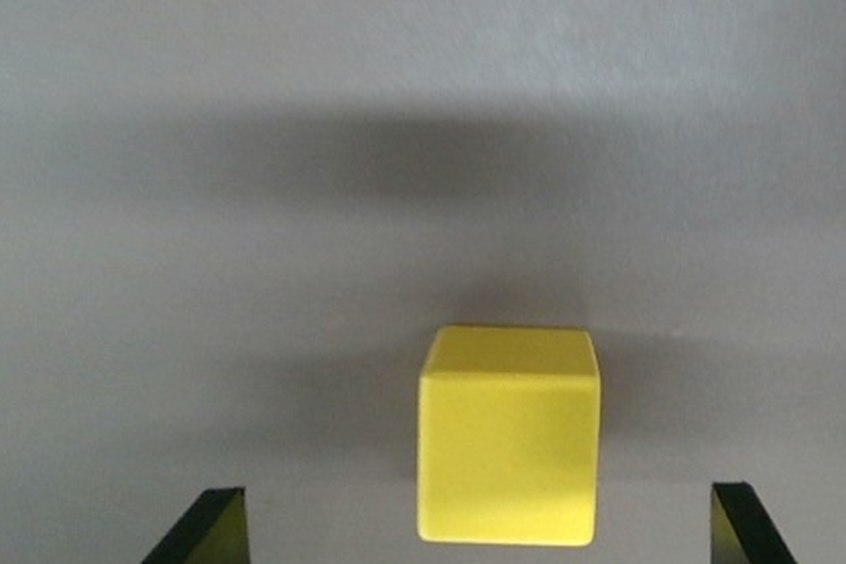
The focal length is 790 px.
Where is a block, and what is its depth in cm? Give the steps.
Location: (507, 434)
Edge pixels: (509, 326), (509, 544)
Apparent size = 544 - 326 = 218 px
Real size ≈ 6.5 cm
Distance = focal length · real size / apparent size = 790 · 6.5 / 218 = 23.6 cm
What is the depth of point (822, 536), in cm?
27.4
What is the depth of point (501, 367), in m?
0.224
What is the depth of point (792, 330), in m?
0.265
